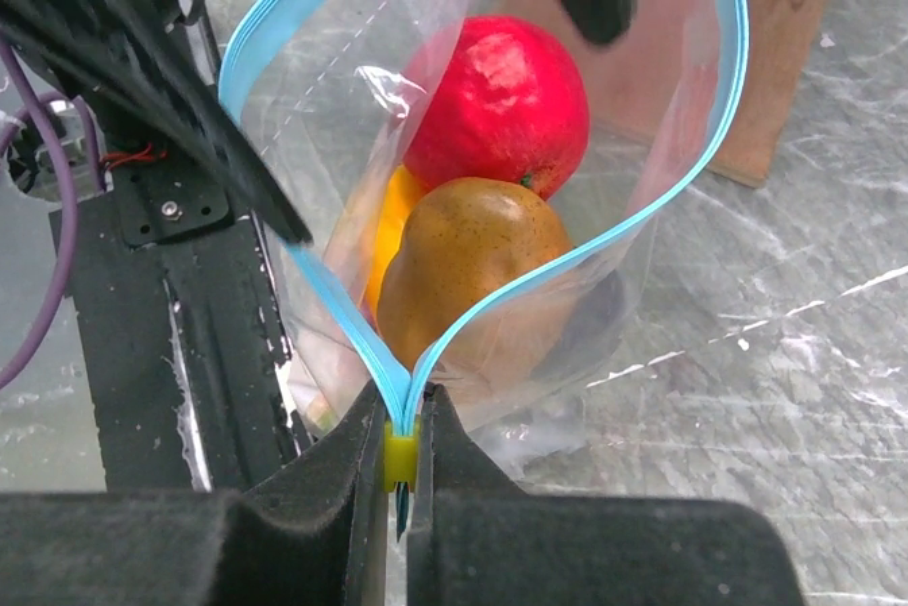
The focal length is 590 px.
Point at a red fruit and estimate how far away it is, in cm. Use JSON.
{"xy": [502, 131], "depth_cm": 20.1}
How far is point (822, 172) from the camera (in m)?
0.395
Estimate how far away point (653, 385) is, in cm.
34.7
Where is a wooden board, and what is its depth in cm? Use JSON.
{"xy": [633, 73], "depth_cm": 40.7}
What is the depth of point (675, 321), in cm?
36.0
